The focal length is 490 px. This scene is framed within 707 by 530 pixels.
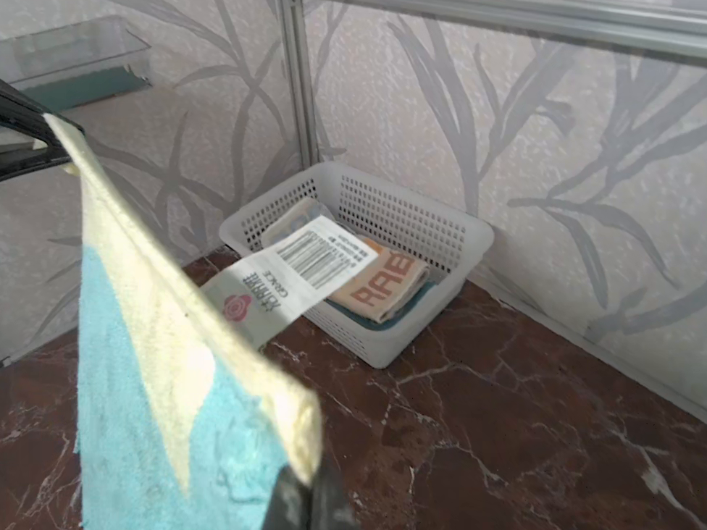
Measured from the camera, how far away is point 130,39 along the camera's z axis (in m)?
0.676

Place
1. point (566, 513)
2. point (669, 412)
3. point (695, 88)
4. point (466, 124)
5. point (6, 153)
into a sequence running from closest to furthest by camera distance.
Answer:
point (6, 153) < point (695, 88) < point (566, 513) < point (669, 412) < point (466, 124)

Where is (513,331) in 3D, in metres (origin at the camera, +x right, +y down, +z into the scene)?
(0.214, 0.081, 0.715)

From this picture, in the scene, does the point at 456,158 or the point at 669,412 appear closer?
the point at 669,412

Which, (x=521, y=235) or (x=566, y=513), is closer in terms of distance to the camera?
(x=566, y=513)

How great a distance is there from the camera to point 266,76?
89.3 centimetres

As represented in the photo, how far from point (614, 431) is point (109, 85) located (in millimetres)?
749

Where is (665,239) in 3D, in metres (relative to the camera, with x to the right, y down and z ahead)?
(0.341, -0.031, 0.583)

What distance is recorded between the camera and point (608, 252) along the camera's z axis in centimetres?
64.1

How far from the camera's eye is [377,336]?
1.907ft

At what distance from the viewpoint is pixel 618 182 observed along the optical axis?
0.591 metres

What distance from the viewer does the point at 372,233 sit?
0.863m

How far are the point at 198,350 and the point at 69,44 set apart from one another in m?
0.719

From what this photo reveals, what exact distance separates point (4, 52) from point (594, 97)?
74.9 cm

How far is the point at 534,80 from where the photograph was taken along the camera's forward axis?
601mm

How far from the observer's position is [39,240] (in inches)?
29.52

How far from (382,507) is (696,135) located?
474 millimetres
